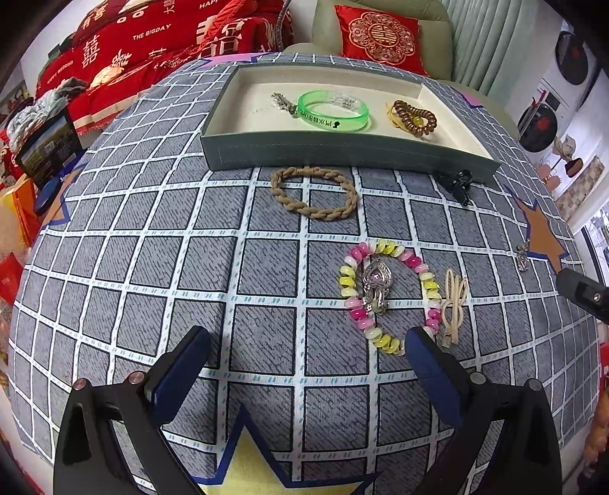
The spot at (142, 232) has a depth from the camera of 13.9 centimetres.
The spot at (284, 342) lies at roughly 11.6 centimetres from the camera.
In this photo, of the spot at (244, 117) and the spot at (256, 264), the one closer to the camera is the spot at (256, 264).
The depth of the spot at (266, 82) is 25.9 centimetres.
The camera is separated from the spot at (365, 340) by 11.9 centimetres.
The segment joining the spot at (256, 264) and the spot at (284, 342) has a length of 4.8 centimetres.
From the lens, the spot at (308, 315) is about 12.3 centimetres away.
